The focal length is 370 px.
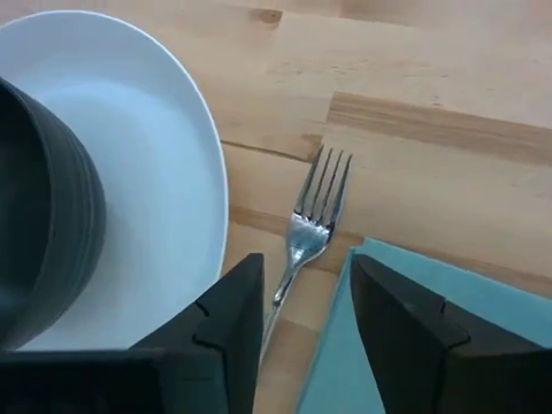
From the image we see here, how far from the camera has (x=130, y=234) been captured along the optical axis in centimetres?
23.7

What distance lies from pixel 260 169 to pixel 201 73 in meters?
0.075

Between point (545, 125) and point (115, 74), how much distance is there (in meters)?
0.253

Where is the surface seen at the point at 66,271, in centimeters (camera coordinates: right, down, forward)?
(-9.7, 3.0, 17.4)

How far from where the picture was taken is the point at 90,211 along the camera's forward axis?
0.622ft

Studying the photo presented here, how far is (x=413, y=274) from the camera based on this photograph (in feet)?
0.600

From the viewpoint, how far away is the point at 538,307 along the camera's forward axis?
0.554 ft

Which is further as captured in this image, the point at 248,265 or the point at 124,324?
the point at 124,324

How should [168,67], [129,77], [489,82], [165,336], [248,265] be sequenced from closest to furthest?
[165,336]
[248,265]
[489,82]
[168,67]
[129,77]

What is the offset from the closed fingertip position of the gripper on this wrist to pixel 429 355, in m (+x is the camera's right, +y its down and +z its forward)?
(0.015, 0.008, -0.044)

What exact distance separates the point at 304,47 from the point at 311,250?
119 mm

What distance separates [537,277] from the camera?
17.7cm

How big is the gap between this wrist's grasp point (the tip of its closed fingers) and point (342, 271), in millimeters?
91

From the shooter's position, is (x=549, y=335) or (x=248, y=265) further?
(x=549, y=335)

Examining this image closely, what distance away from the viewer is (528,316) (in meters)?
0.169

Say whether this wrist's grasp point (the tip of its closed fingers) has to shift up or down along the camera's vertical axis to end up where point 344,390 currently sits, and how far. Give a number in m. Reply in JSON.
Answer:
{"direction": "down", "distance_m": 0.075}

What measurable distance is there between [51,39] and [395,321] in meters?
0.279

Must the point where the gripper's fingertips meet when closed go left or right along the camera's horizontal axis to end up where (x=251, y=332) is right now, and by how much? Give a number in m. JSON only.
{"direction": "left", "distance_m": 0.017}

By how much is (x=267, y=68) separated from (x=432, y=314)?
190 millimetres

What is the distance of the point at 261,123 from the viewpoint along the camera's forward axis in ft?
0.731

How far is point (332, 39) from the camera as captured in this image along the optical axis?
8.53 inches

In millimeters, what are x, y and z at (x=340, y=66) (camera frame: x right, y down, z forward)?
(37, -81, 214)

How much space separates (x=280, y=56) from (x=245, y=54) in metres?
0.022

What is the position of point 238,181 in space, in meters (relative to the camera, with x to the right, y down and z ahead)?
(-0.022, -0.015, 0.223)

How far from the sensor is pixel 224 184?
199 millimetres

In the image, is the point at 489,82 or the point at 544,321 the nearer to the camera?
the point at 544,321

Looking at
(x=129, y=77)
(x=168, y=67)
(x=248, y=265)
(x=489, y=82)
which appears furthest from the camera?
(x=129, y=77)
